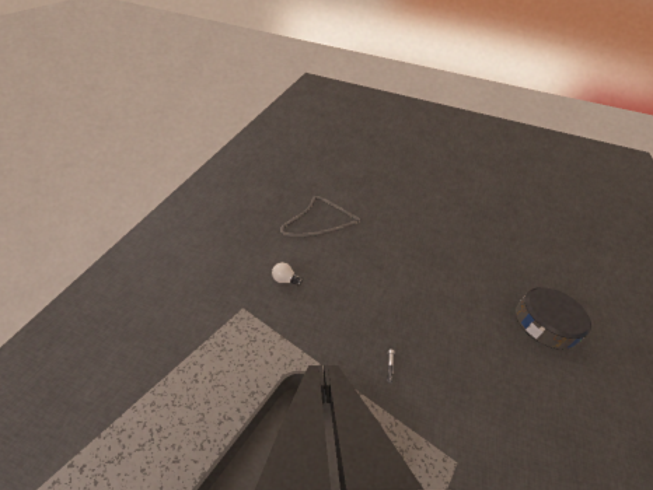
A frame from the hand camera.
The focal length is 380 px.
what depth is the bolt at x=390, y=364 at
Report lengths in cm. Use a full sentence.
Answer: From where the picture was taken, the bolt at x=390, y=364 is about 46.2 centimeters away.
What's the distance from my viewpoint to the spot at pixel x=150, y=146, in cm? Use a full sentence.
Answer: From where the picture was taken, the spot at pixel x=150, y=146 is about 239.1 centimeters away.
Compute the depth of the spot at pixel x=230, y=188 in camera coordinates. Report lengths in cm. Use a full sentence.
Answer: In camera coordinates, the spot at pixel x=230, y=188 has a depth of 68.6 centimeters.
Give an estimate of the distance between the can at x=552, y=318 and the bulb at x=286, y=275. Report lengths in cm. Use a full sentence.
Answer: The vector from the can at x=552, y=318 to the bulb at x=286, y=275 has a length of 35.9 centimeters.
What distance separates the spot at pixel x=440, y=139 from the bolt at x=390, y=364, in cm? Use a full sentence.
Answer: The bolt at x=390, y=364 lies at a distance from the spot at pixel x=440, y=139 of about 65.6 centimeters.
